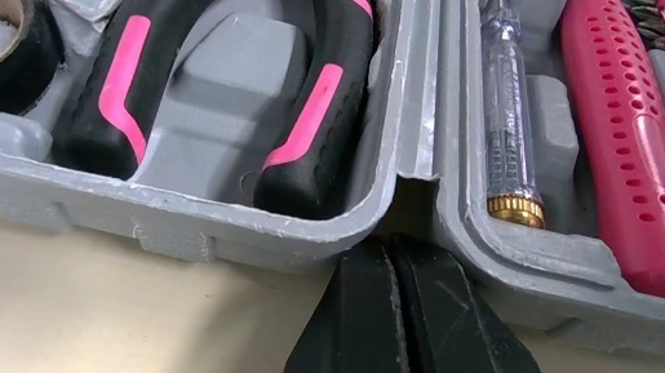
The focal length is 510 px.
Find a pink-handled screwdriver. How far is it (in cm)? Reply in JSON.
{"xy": [629, 137], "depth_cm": 10.9}
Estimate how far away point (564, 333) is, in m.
0.09
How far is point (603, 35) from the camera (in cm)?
12.7
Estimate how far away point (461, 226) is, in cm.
8.3
